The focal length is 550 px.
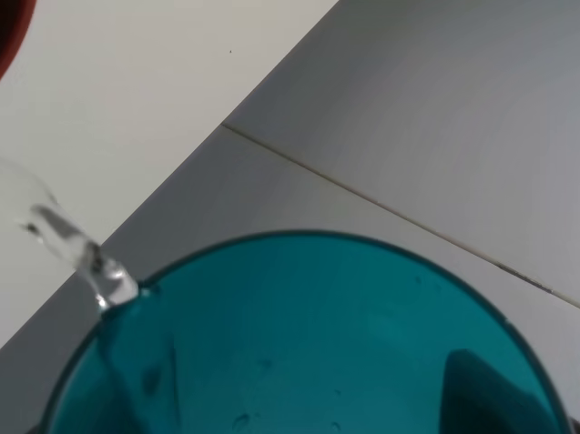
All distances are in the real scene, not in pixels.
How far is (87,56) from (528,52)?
475mm

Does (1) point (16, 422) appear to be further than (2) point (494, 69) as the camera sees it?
No

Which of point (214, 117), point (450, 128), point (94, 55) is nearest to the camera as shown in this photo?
point (94, 55)

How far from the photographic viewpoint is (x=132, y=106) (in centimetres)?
29.5

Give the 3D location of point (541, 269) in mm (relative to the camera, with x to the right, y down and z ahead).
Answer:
(205, 43, 456)

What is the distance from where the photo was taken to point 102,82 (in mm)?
269

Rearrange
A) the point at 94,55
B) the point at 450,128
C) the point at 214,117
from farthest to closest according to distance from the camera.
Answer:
the point at 450,128, the point at 214,117, the point at 94,55

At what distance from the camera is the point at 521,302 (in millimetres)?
444

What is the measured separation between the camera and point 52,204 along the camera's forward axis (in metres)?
0.28

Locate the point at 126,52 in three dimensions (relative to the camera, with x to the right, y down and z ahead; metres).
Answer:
(-0.079, -0.080, 0.272)

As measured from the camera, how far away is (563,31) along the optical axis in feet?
1.92

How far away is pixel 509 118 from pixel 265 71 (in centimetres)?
26.5

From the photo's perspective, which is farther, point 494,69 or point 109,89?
point 494,69

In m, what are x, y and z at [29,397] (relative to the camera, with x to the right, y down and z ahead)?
(-0.184, 0.128, 0.397)

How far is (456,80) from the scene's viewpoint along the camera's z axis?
0.56m

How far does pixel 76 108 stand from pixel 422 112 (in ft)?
1.20

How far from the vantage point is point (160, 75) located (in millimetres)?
302

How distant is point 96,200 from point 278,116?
0.27 meters

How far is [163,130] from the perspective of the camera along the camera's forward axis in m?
0.33

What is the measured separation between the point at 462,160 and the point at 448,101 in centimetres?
7.1

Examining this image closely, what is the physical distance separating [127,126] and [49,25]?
0.08 m

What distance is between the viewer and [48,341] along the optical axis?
1.362ft
